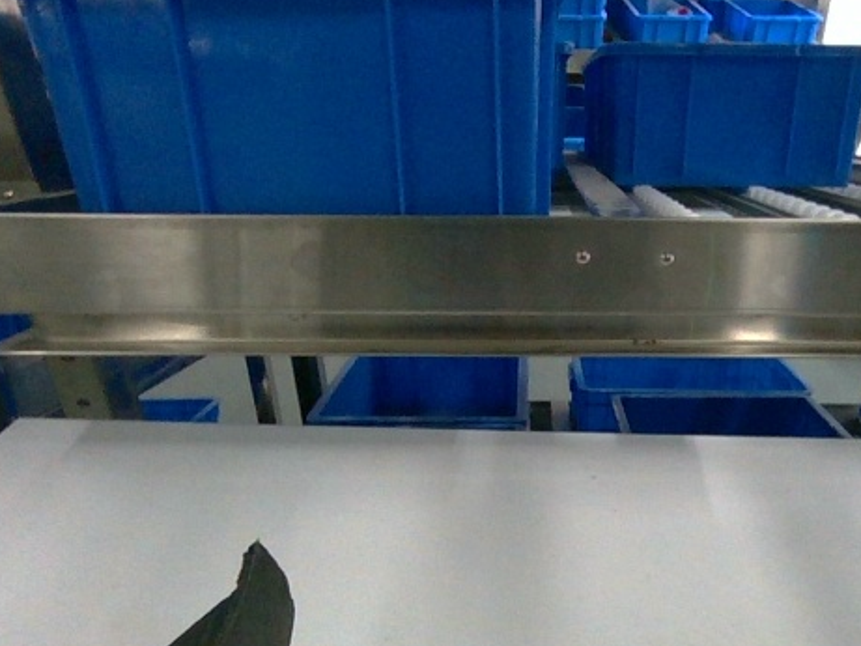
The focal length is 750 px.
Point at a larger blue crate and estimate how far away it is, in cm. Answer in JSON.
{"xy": [284, 79], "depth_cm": 47.8}
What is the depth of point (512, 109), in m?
0.488
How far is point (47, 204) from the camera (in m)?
0.584
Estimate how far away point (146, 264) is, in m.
0.516
